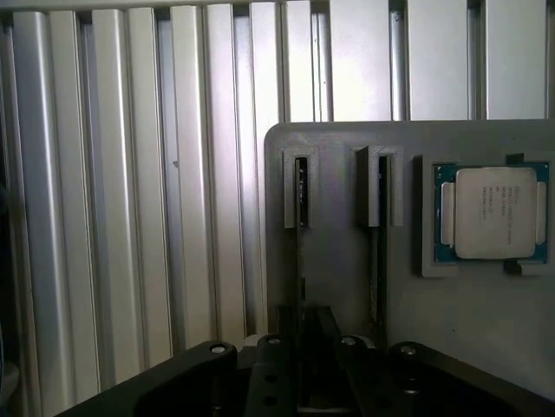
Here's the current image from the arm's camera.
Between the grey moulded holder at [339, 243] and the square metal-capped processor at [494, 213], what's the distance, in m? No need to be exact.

The grey moulded holder at [339, 243] and the square metal-capped processor at [494, 213] sit about 0.07 m from each other.

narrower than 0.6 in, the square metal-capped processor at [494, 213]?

No.

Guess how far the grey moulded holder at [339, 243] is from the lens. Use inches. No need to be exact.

The z-distance from the camera to the grey moulded holder at [339, 243] is 7 in.

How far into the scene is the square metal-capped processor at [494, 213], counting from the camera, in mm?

The distance between the lens and the square metal-capped processor at [494, 213] is 154 mm.

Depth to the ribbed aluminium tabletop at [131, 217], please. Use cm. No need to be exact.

In camera coordinates, the ribbed aluminium tabletop at [131, 217] has a depth of 17 cm.

